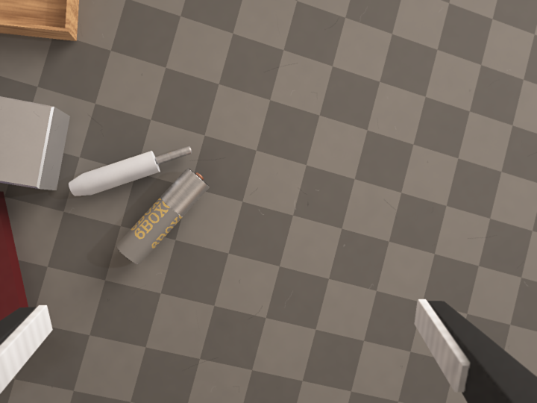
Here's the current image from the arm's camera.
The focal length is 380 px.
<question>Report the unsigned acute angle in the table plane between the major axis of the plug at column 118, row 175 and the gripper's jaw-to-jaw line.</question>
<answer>19 deg.</answer>
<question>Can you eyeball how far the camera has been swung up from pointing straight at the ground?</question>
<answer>8 deg.</answer>
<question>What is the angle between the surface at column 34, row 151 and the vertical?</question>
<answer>90 deg.</answer>
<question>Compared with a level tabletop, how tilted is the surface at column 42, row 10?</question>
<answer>0 deg.</answer>
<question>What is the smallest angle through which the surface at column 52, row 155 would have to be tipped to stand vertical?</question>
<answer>0 deg.</answer>
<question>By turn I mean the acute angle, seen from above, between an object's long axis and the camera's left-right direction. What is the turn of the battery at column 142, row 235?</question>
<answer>48 deg.</answer>
